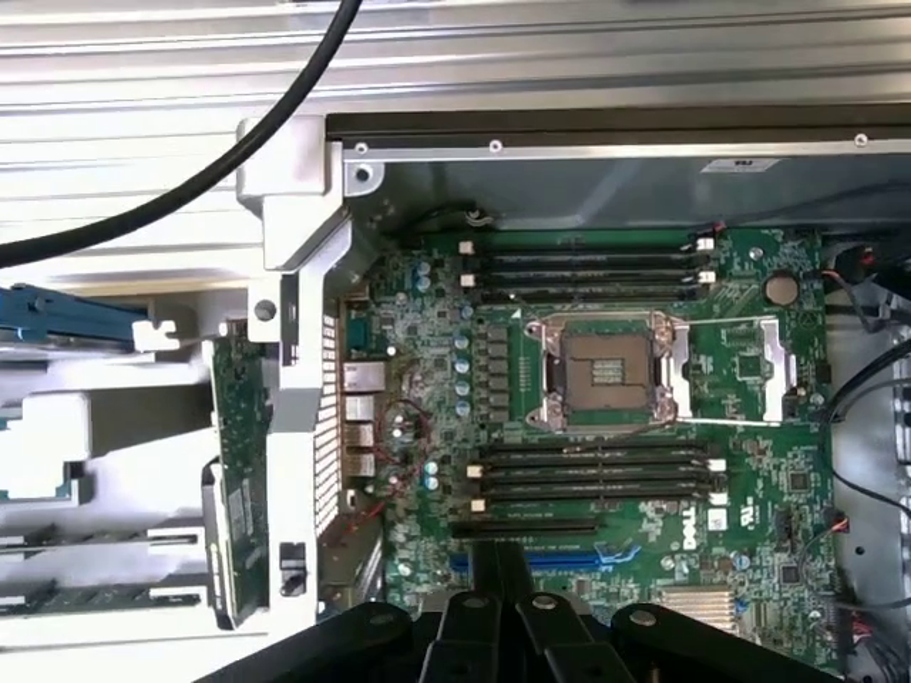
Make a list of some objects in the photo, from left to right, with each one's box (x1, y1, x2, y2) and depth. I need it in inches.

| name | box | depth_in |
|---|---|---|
| blue plastic part | [0, 285, 147, 344] | 9.6 |
| silver metal computer case | [0, 0, 911, 674] | 8.1 |
| green circuit board card | [202, 322, 270, 630] | 11.6 |
| green computer motherboard | [343, 229, 836, 670] | 13.9 |
| blue plastic part | [347, 317, 370, 350] | 13.7 |
| black cable | [396, 201, 493, 236] | 12.5 |
| blue plastic part | [450, 546, 641, 573] | 13.5 |
| black cable | [696, 181, 911, 229] | 10.5 |
| black cable | [821, 339, 911, 423] | 11.5 |
| black cable | [824, 305, 911, 326] | 14.4 |

